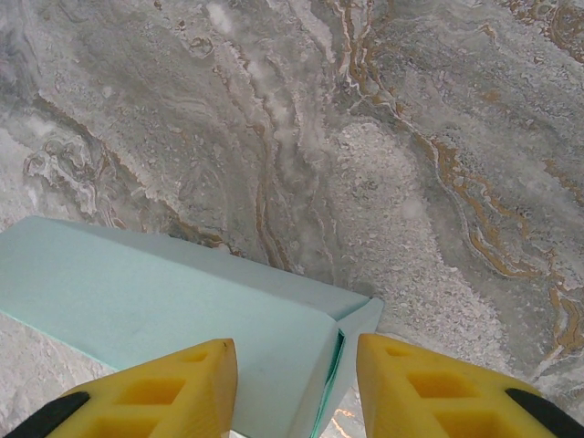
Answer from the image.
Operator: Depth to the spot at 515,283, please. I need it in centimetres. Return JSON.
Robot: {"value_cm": 18.1}
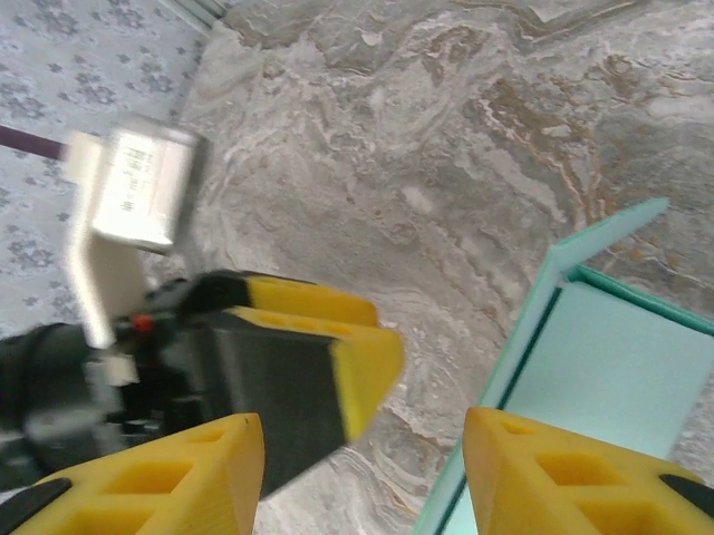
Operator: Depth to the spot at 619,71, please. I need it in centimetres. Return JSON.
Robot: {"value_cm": 24.3}
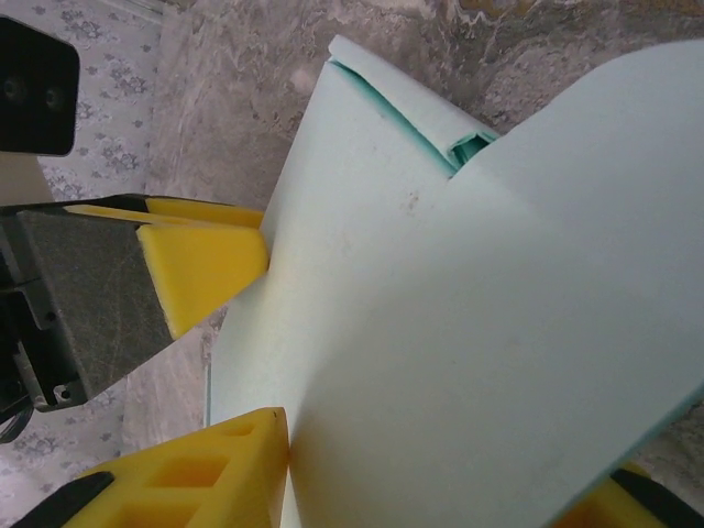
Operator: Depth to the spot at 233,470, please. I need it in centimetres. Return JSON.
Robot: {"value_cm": 6.5}
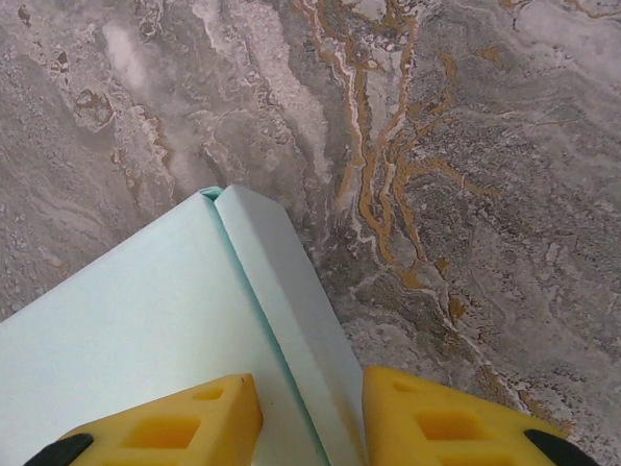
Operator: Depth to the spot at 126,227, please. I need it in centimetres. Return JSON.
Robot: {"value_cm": 15.8}
